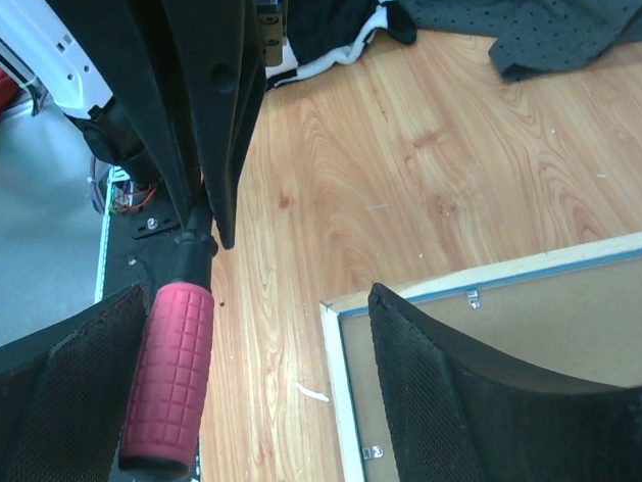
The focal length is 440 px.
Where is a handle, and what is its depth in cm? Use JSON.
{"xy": [168, 385], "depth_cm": 12.5}
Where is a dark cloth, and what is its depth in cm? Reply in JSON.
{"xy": [556, 28], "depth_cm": 47.4}
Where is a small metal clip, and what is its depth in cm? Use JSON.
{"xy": [373, 451], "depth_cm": 33.7}
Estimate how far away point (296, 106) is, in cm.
56.6
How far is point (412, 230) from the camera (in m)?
0.43
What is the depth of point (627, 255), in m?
0.34
